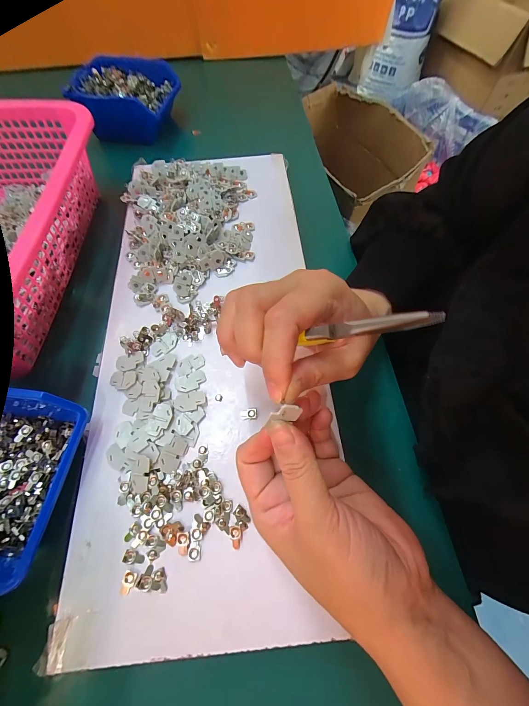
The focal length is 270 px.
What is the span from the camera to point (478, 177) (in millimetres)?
225

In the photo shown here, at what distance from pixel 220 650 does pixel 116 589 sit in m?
0.08

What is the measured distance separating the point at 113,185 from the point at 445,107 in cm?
128.0

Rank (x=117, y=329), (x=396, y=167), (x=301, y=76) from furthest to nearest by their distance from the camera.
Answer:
(x=301, y=76), (x=396, y=167), (x=117, y=329)

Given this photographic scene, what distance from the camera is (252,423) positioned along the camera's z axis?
22.7cm

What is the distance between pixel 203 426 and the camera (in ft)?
0.74

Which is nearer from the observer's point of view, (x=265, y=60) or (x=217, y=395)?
(x=217, y=395)

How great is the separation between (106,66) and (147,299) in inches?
16.78

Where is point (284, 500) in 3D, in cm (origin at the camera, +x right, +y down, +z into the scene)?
(1.2, 8.7, 16.1)

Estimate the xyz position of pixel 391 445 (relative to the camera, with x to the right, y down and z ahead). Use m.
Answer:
(0.110, 0.080, 0.237)

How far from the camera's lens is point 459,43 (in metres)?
1.45

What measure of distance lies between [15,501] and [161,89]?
1.837 ft

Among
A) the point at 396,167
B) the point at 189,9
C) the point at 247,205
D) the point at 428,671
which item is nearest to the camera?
the point at 428,671

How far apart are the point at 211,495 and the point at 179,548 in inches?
1.49

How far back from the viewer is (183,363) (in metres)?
0.25

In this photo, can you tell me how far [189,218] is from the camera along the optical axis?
1.006 ft

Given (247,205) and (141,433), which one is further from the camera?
(247,205)

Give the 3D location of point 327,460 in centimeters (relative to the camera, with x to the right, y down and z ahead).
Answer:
(4.4, 7.6, 19.2)

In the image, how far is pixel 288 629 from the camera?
0.17 m

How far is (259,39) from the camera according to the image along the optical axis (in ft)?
1.60

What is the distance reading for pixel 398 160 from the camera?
84.2 cm

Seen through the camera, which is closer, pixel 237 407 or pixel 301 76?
pixel 237 407
